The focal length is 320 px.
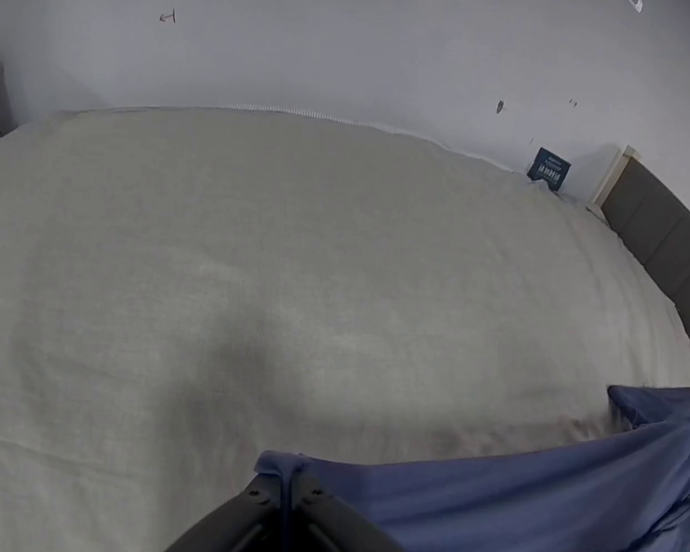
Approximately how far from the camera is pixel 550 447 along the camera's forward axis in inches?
10.11

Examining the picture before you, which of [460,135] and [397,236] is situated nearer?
[397,236]

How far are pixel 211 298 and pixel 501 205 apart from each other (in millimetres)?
617

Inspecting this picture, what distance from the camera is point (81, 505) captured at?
120mm

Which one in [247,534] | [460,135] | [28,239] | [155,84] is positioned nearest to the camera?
[247,534]

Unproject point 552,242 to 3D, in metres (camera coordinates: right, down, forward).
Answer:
(0.449, -0.090, 0.605)

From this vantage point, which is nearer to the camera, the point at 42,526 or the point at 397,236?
the point at 42,526

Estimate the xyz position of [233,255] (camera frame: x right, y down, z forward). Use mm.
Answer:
(-114, -24, 315)

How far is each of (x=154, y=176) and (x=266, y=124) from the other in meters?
0.320

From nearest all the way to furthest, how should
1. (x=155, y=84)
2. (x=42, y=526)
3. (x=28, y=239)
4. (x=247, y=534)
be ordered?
(x=247, y=534) → (x=42, y=526) → (x=28, y=239) → (x=155, y=84)

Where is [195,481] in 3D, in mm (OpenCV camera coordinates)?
(-96, 135, 162)

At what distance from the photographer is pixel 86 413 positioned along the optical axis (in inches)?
6.48

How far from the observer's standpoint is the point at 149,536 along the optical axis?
12.6 centimetres

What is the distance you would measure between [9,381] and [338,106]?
0.947m

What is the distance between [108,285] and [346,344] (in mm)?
236

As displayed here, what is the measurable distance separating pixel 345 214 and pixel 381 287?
0.432ft

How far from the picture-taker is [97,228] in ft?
0.976

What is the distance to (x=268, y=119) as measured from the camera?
67.1cm

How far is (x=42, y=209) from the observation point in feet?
0.982

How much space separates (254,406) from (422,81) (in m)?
0.960

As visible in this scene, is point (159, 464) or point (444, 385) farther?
point (444, 385)

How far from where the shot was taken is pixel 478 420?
257 millimetres

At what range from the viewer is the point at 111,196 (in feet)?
1.131
